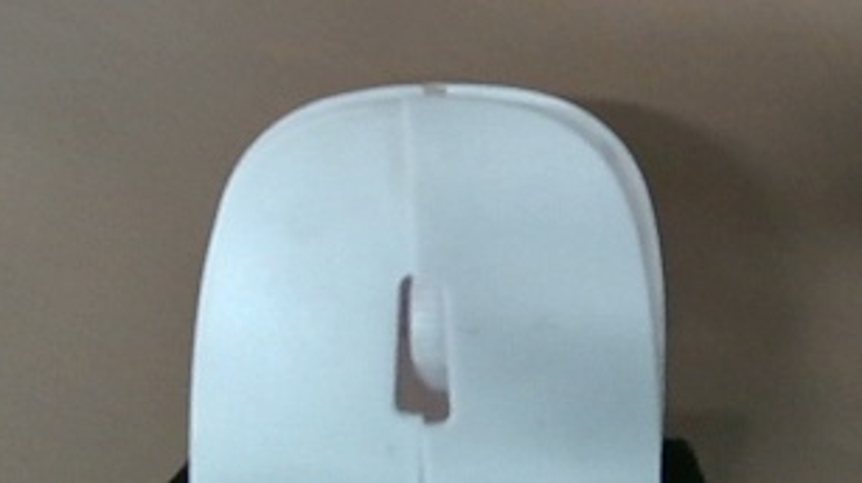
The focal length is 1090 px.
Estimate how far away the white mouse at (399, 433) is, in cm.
12.6
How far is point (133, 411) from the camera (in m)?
0.161
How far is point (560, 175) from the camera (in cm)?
12.5
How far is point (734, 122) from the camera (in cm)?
15.0
